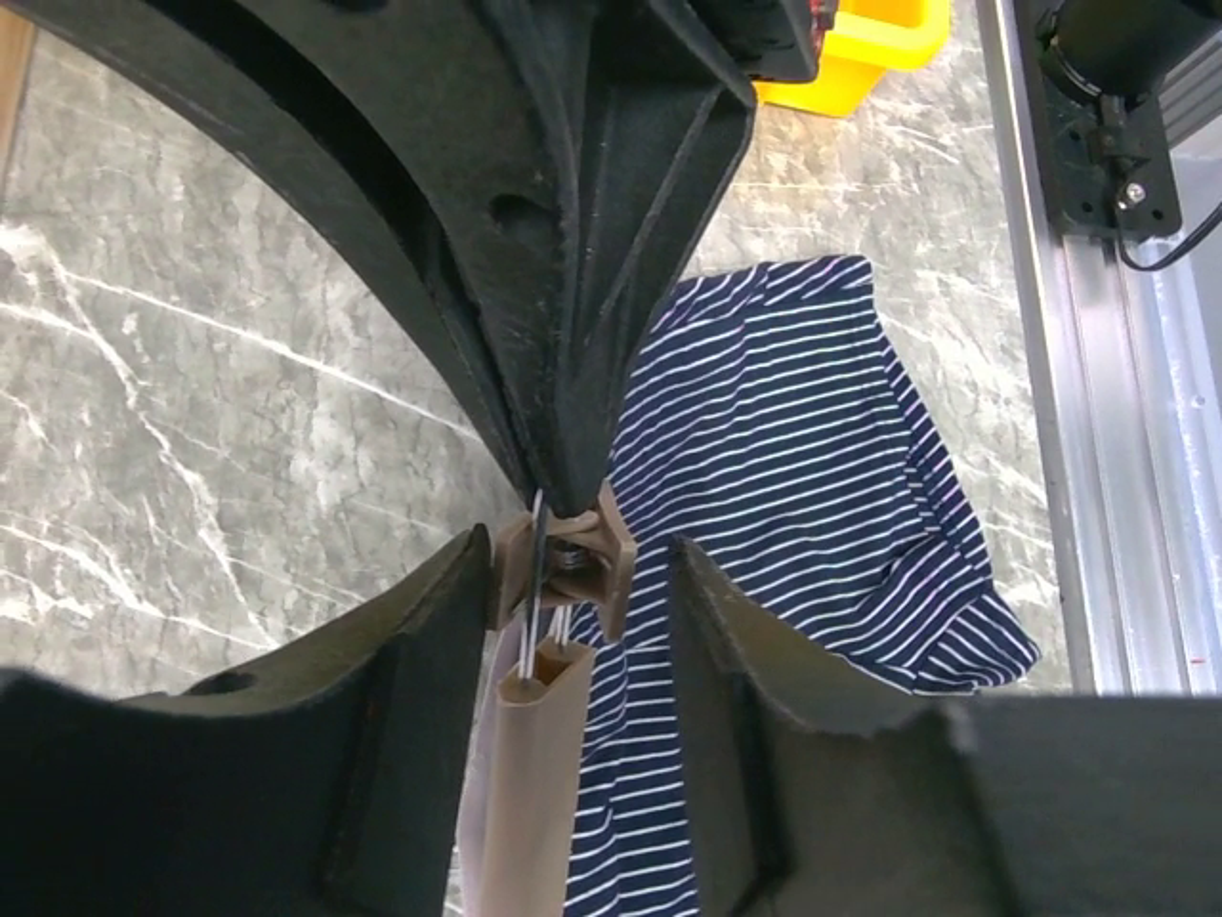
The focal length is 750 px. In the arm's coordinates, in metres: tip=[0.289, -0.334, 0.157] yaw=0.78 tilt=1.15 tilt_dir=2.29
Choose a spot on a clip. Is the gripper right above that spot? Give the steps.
Clip: at (592, 549)
Spot straight below the gripper: (578, 552)
Offset right in the picture ≈ 0.002 m
Offset up in the picture ≈ 0.001 m
Picture right, in the arm's axes = (cos(yaw), sin(yaw)) = (cos(0.78), sin(0.78)) = (0.711, 0.703)
Picture up, in the arm's axes = (-sin(yaw), cos(yaw)) = (-0.703, 0.711)
Move = offset right · picture right + offset up · picture up = 0.002 · (0.711, 0.703) + 0.001 · (-0.703, 0.711) = (0.001, 0.002) m
New position = tip + move = (0.289, -0.334) + (0.001, 0.002) = (0.290, -0.332) m
Length of the move = √(0.001² + 0.002²) = 0.002 m
Lined up (within 0.02 m)? 0.002 < 0.02, so yes
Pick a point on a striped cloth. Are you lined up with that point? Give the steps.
Striped cloth: at (778, 444)
Spot straight below the gripper: (578, 552)
Offset right in the picture ≈ 0.095 m
Offset up in the picture ≈ 0.069 m
Picture right, in the arm's axes = (cos(yaw), sin(yaw)) = (cos(0.78), sin(0.78)) = (0.711, 0.703)
Picture up, in the arm's axes = (-sin(yaw), cos(yaw)) = (-0.703, 0.711)
Move = offset right · picture right + offset up · picture up = 0.095 · (0.711, 0.703) + 0.069 · (-0.703, 0.711) = (0.019, 0.116) m
New position = tip + move = (0.289, -0.334) + (0.019, 0.116) = (0.308, -0.218) m
Length of the move = √(0.019² + 0.116²) = 0.118 m
Lined up (within 0.02 m)? 0.118 ≥ 0.02, so no
